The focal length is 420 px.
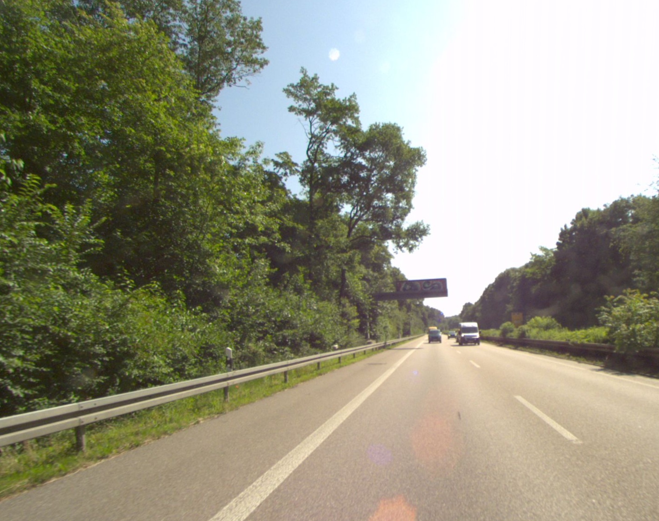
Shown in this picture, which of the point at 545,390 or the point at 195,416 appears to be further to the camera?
the point at 545,390

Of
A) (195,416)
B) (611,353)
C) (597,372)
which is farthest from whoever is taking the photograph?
(611,353)

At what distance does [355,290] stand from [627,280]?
4006cm

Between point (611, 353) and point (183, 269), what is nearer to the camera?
point (611, 353)

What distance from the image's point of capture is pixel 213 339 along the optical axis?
13274mm

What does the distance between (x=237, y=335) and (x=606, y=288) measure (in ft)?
182

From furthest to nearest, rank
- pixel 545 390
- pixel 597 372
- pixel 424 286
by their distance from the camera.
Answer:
pixel 424 286 → pixel 597 372 → pixel 545 390

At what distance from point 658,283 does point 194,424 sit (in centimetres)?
4649

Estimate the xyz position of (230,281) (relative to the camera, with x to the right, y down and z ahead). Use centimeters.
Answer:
(-346, 90, 1740)

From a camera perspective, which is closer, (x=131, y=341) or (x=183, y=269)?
(x=131, y=341)

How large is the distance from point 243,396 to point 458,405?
6346 mm

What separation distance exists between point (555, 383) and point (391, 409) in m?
5.99

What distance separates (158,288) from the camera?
14.6m

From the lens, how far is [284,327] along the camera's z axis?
20365mm

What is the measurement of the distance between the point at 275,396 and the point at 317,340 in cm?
1063

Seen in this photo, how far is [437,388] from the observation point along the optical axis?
38.0ft

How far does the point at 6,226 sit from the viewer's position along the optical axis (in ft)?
26.9

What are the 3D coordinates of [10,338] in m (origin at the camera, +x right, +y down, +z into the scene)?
(-4.48, 1.25, 7.40)

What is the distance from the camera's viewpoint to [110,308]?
33.0 ft

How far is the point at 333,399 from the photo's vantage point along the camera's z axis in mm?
10672

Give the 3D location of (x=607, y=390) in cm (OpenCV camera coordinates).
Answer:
(719, 325, 925)

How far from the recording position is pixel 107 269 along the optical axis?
15067mm

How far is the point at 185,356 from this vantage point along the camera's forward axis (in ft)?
37.3
